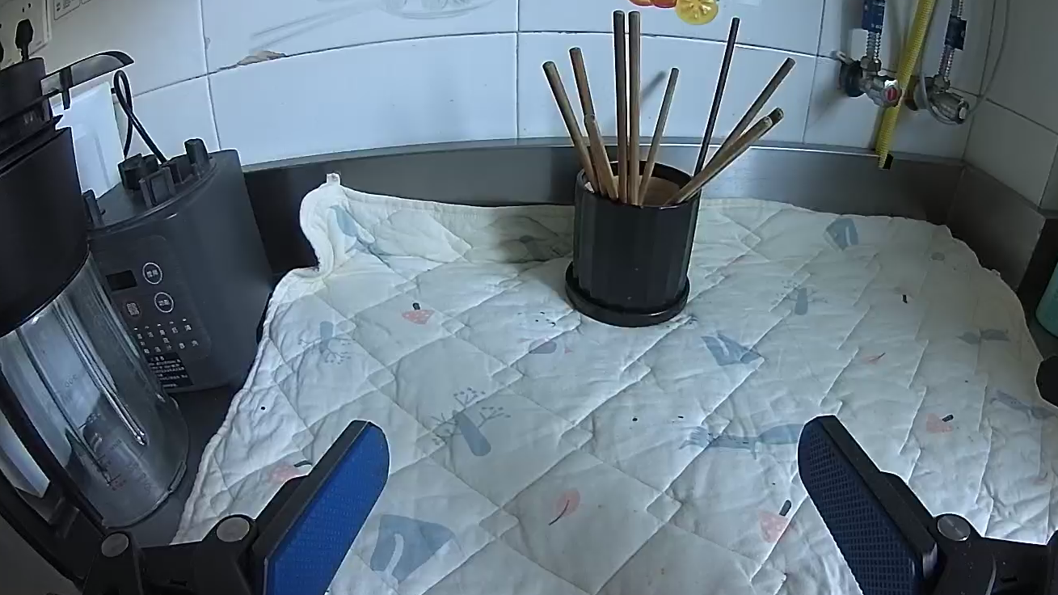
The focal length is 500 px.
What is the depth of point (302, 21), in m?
0.425
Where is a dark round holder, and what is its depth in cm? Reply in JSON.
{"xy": [628, 274], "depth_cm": 46.1}
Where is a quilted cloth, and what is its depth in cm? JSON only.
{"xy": [592, 566], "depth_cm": 27.1}
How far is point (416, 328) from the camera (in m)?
0.456
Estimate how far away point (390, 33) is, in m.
0.459
